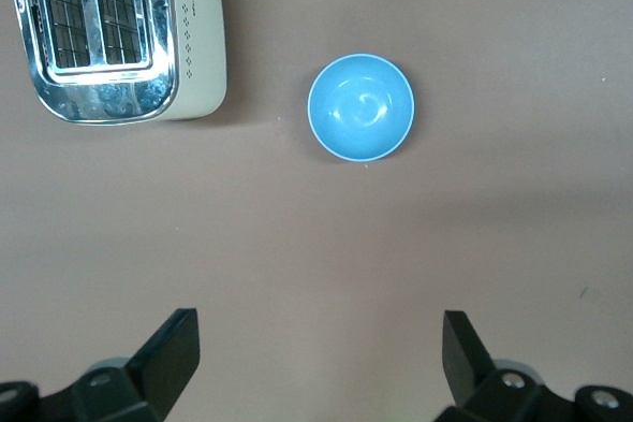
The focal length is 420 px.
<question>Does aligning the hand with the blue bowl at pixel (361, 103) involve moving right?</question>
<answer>Yes.</answer>
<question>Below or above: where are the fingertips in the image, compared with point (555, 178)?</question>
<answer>Below.</answer>
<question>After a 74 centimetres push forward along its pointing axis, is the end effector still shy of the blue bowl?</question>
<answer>No.</answer>
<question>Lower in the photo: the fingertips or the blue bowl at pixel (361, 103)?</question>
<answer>The fingertips.</answer>
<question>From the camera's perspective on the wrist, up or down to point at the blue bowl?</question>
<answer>up</answer>
